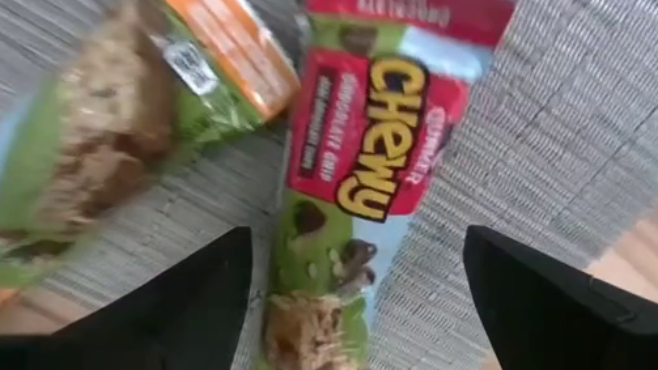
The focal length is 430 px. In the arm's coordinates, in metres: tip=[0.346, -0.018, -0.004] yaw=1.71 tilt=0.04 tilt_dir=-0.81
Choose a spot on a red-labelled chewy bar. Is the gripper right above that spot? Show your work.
Red-labelled chewy bar: pixel (355, 228)
Spot straight below the gripper: (360, 242)
Error right in the image ≈ -0.002 m
Error up in the image ≈ 0.011 m
Image right, in the arm's axes = (cos(yaw), sin(yaw)) = (cos(1.71), sin(1.71)) = (-0.139, 0.990)
Image up, in the arm's axes = (-sin(yaw), cos(yaw)) = (-0.990, -0.139)
Move = error right × image right + error up × image up = -0.002 × (-0.139, 0.990) + 0.011 × (-0.990, -0.139) = (-0.011, -0.004) m
New position = tip + move = (0.346, -0.018) + (-0.011, -0.004) = (0.335, -0.022) m
Length of the move = √((-0.011)² + (-0.004)²) = 0.012 m
Lined up (within 0.02 m)? 0.012 < 0.02, so yes
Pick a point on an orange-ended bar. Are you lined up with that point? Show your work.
Orange-ended bar: pixel (109, 148)
Spot straight below the gripper: (360, 242)
Error right in the image ≈ -0.055 m
Error up in the image ≈ 0.028 m
Image right, in the arm's axes = (cos(yaw), sin(yaw)) = (cos(1.71), sin(1.71)) = (-0.139, 0.990)
Image up, in the arm's axes = (-sin(yaw), cos(yaw)) = (-0.990, -0.139)
Move = error right × image right + error up × image up = -0.055 × (-0.139, 0.990) + 0.028 × (-0.990, -0.139) = (-0.020, -0.058) m
New position = tip + move = (0.346, -0.018) + (-0.020, -0.058) = (0.326, -0.076) m
Length of the move = √((-0.020)² + (-0.058)²) = 0.061 m
Lined up (within 0.02 m)? 0.061 ≥ 0.02, so no
